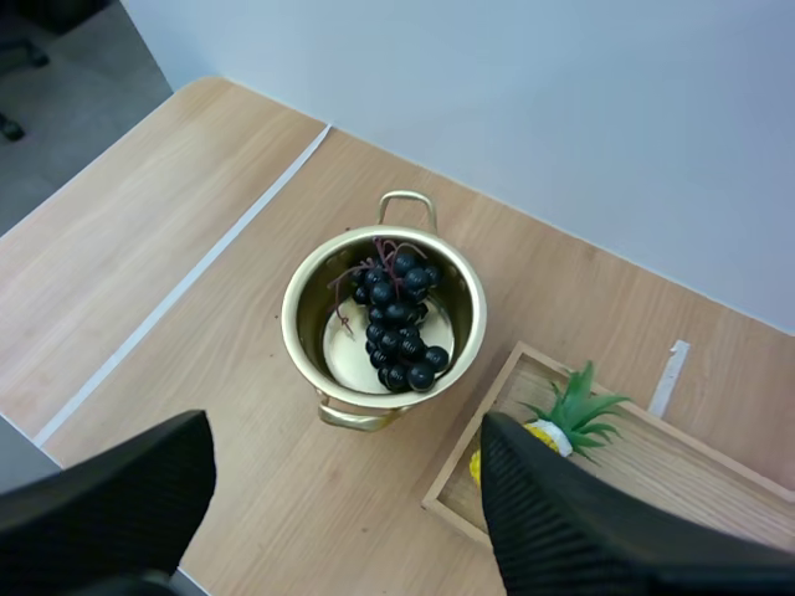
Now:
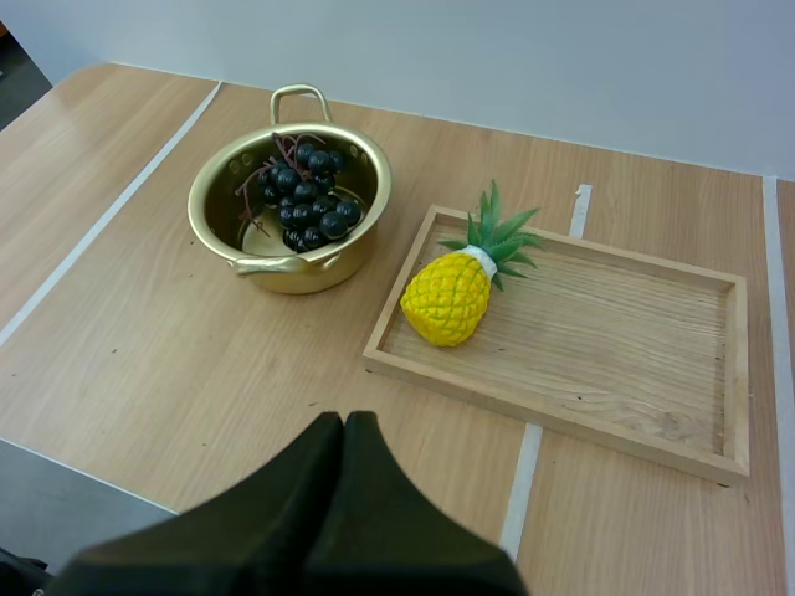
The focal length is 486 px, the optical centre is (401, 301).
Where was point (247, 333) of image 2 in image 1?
[316, 434]
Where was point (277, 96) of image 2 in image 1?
[386, 198]
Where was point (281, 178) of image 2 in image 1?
[376, 290]
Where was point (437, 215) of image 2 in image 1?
[523, 355]
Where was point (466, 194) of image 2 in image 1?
[556, 323]
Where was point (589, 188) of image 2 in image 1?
[686, 346]
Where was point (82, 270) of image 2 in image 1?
[173, 322]
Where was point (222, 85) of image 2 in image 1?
[331, 130]
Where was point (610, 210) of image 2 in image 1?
[703, 380]
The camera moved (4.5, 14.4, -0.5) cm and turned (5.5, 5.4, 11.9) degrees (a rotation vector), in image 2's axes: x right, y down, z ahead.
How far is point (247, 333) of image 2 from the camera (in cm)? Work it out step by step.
In image 1: (316, 434)
Lens distortion: small
With the camera's turn undone = (316, 434) rotated by (-5.5, -5.4, -11.9) degrees = (301, 509)
Disparity in y = 509 - 333 = 176 px
Pixels from centre = 509 - 301 = 208 px
Depth = (focal length * move down - pixels from centre * move ahead) / disparity = (486 * 14.4 - 208 * (-0.5)) / 176 = (6998.4 - (-104)) / 176 = 7102.4 / 176 = 40.4 cm
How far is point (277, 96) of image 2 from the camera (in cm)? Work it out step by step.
In image 1: (386, 198)
Lens distortion: small
With the camera's turn undone = (386, 198) rotated by (-5.5, -5.4, -11.9) degrees = (325, 255)
Disparity in y = 255 - 96 = 159 px
Pixels from centre = 255 - 301 = -46 px
Depth = (focal length * move down - pixels from centre * move ahead) / disparity = (486 * 14.4 - (-46) * (-0.5)) / 159 = (6998.4 - 23) / 159 = 6975.4 / 159 = 43.9 cm
